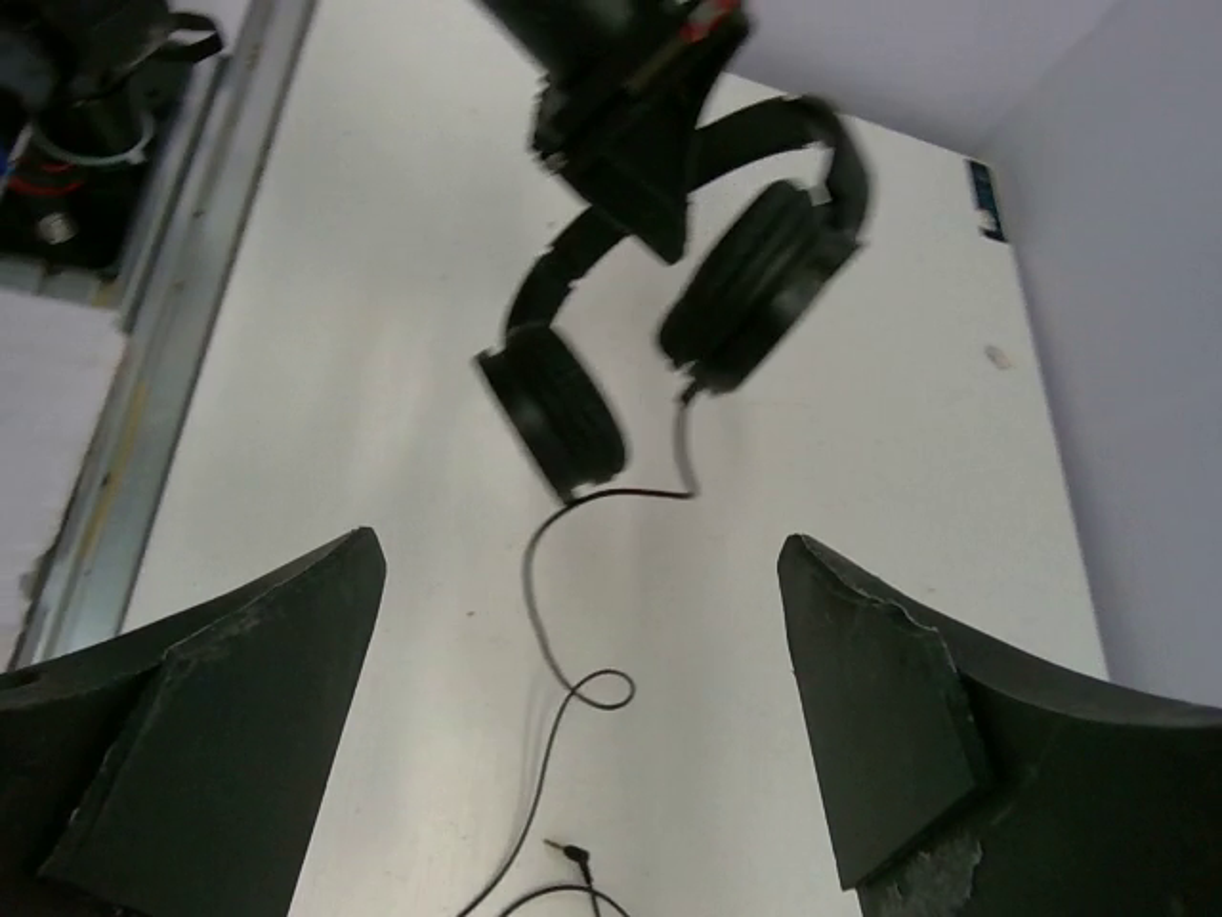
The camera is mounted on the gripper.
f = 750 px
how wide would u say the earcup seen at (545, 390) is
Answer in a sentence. The earcup seen at (545, 390) is approximately 3.3 centimetres in width.
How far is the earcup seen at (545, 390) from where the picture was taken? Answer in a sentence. From the lens, the earcup seen at (545, 390) is about 27.0 centimetres away.
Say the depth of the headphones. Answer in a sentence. The range from the camera to the headphones is 22.6 centimetres.
